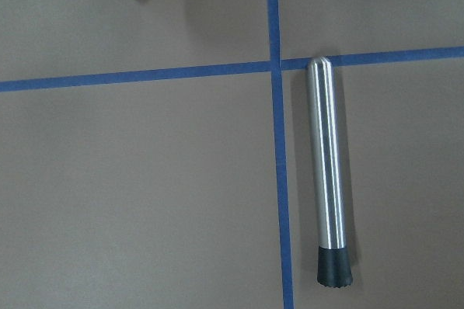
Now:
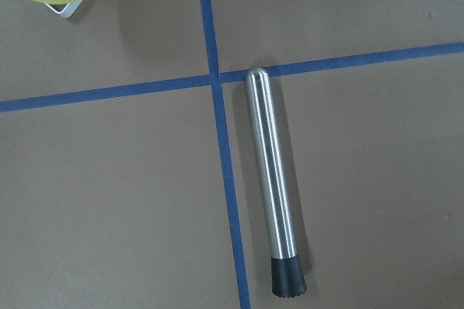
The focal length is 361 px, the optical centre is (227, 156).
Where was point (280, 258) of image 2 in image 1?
[329, 248]
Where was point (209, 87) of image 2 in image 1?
[269, 73]
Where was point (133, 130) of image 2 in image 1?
[191, 111]
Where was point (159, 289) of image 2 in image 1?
[205, 268]
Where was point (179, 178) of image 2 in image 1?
[233, 162]
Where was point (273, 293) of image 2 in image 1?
[319, 282]
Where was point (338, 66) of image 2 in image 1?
[402, 59]
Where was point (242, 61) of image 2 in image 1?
[305, 49]
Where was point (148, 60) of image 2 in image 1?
[210, 44]
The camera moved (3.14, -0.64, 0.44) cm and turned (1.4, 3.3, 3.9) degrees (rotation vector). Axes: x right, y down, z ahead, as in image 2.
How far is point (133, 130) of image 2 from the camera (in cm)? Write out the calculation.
Same point in image 1: (191, 111)
Lens distortion: small
Without the rotation = (191, 111) rotated by (-1.4, -3.3, -3.9) degrees = (167, 123)
Disparity in x = 167 - 133 = 34 px
Pixels from centre = 167 - 227 = -60 px
Depth = (focal length · move right - pixels from centre · move ahead) / disparity = (361 · 3.14 - (-60) · 0.44) / 34 = (1133.54 - (-26.4)) / 34 = 1159.94 / 34 = 34.1 cm
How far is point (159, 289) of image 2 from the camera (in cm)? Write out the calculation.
Same point in image 1: (205, 268)
Lens distortion: small
Without the rotation = (205, 268) rotated by (-1.4, -3.3, -3.9) degrees = (192, 280)
Disparity in x = 192 - 159 = 33 px
Pixels from centre = 192 - 227 = -35 px
Depth = (focal length · move right - pixels from centre · move ahead) / disparity = (361 · 3.14 - (-35) · 0.44) / 33 = (1133.54 - (-15.4)) / 33 = 1148.94 / 33 = 34.8 cm
